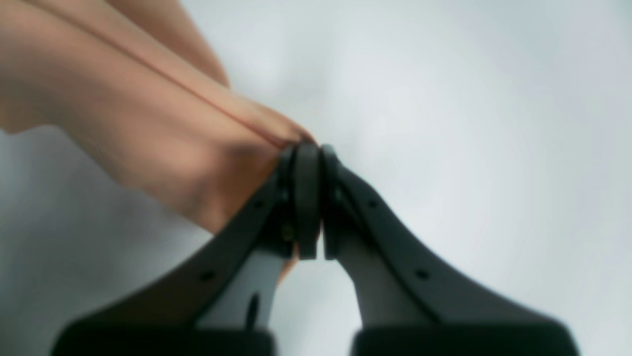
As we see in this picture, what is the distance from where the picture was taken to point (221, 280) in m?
0.057

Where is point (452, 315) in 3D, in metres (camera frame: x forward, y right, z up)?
(0.048, 0.024, -0.025)

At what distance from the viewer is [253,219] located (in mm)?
78

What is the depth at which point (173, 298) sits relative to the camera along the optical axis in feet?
0.170

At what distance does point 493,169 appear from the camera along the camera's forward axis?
0.767 ft

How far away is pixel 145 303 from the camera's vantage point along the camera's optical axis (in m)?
0.050

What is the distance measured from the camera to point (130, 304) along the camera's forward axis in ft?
0.165

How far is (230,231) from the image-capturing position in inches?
2.87

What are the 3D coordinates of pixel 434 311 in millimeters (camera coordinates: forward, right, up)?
(49, 21, -24)

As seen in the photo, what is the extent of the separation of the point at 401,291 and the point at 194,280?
43 millimetres

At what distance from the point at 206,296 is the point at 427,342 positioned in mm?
40

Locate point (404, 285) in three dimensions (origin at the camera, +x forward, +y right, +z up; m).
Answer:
(0.056, 0.018, -0.022)

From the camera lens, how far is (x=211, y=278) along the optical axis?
57 millimetres

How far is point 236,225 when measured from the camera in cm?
7.6
